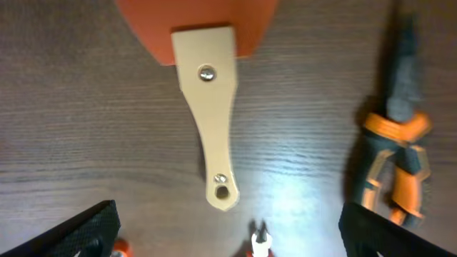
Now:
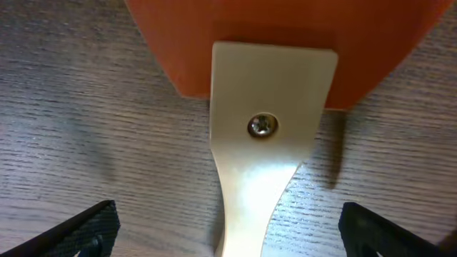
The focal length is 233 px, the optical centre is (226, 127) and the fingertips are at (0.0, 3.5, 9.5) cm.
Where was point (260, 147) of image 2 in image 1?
[210, 87]
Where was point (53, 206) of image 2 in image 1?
[95, 163]
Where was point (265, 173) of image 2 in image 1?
[216, 101]
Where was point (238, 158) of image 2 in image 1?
[199, 94]
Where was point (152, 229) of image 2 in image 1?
[161, 169]
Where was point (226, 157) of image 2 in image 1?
[192, 97]
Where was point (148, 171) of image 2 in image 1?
[151, 124]
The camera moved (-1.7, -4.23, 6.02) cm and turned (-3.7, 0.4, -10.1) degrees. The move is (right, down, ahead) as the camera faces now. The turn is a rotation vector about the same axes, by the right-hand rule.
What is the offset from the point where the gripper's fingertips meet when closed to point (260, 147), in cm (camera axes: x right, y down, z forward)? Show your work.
Match in image 1: (210, 87)
Lens distortion: small
With the camera's turn undone = (210, 87) rotated by (3.7, -0.4, 10.1) degrees = (217, 69)
Parallax in y = 69 - 147 = -78 px
Pixels from centre = 69 - 127 = -58 px
Depth = (focal length * move down - pixels from centre * move ahead) / parallax = (233 * (-4.23) - (-58) * 6.02) / (-78) = (-985.59 - (-349.16)) / (-78) = -636.43 / (-78) = 8.2 cm
Right of the camera = (x - centre x) * depth / focal length = (260 - 226) * 8.2 / 233 = 1.2 cm
Down from the camera = (y - centre y) * depth / focal length = (147 - 127) * 8.2 / 233 = 0.7 cm
Offset = (right, down, depth) - fingertips = (1.2, 0.7, 8.2) - (0.0, 3.5, 9.5) = (1.2, -2.8, -1.3) cm
Would the fingertips close on that exact spot? no
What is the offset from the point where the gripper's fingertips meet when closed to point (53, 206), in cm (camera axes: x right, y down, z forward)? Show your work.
Match in image 1: (95, 163)
Lens distortion: small
With the camera's turn undone = (95, 163) rotated by (3.7, -0.4, 10.1) degrees = (91, 124)
Parallax in y = 124 - 206 = -82 px
Pixels from centre = 124 - 127 = -3 px
Depth = (focal length * move down - pixels from centre * move ahead) / parallax = (233 * (-4.23) - (-3) * 6.02) / (-82) = (-985.59 - (-18.06)) / (-82) = -967.53 / (-82) = 11.8 cm
Right of the camera ~ -8.9 cm
Down from the camera ~ 4.1 cm
Offset = (right, down, depth) - fingertips = (-8.9, 4.1, 11.8) - (0.0, 3.5, 9.5) = (-8.9, 0.6, 2.3) cm
Would the fingertips close on that exact spot? no
